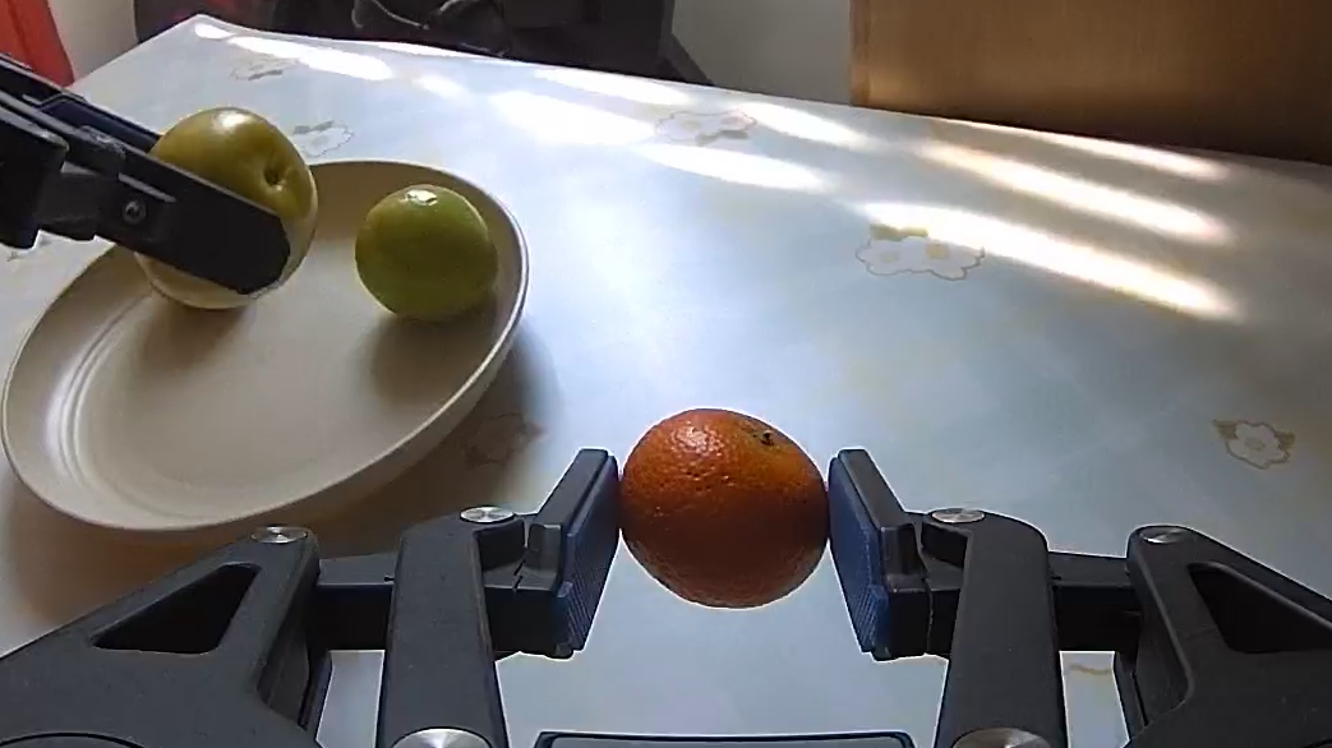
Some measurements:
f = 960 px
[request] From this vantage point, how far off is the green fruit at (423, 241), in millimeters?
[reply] 301 millimeters
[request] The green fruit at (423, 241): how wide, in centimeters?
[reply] 4.6 centimeters
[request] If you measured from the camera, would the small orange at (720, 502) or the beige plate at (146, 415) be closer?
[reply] the small orange
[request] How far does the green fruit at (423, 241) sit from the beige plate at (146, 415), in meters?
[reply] 0.121 meters
